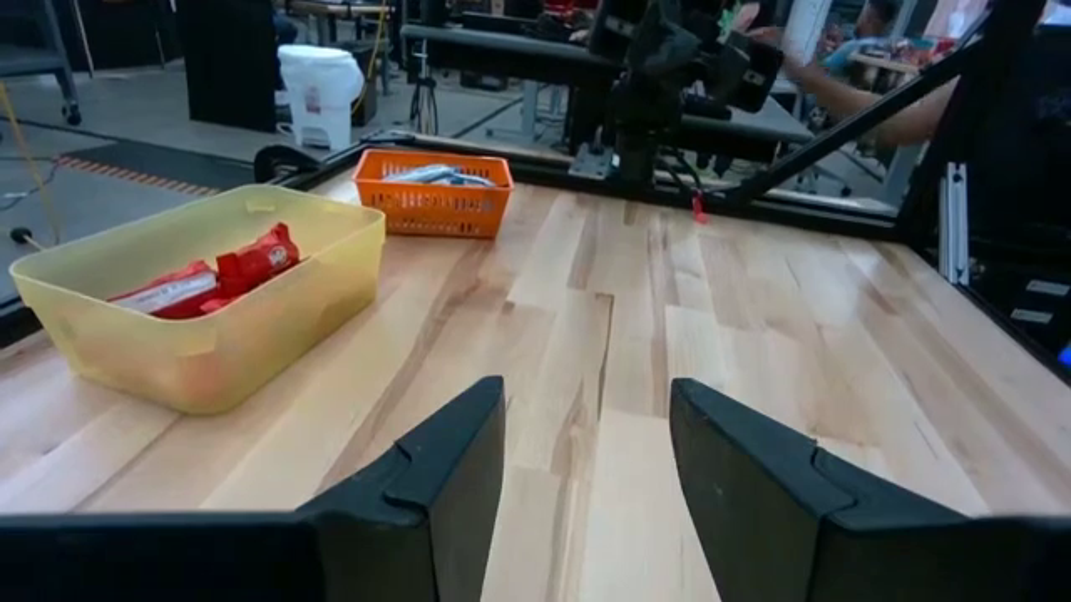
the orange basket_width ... 5.4 inches.
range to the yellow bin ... 10.7 inches.
